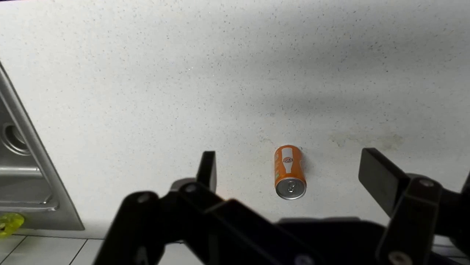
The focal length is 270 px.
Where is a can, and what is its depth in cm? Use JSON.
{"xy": [289, 177], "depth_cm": 46.0}
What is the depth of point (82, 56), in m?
0.51
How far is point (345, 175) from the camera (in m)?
0.56
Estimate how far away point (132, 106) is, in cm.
54.3
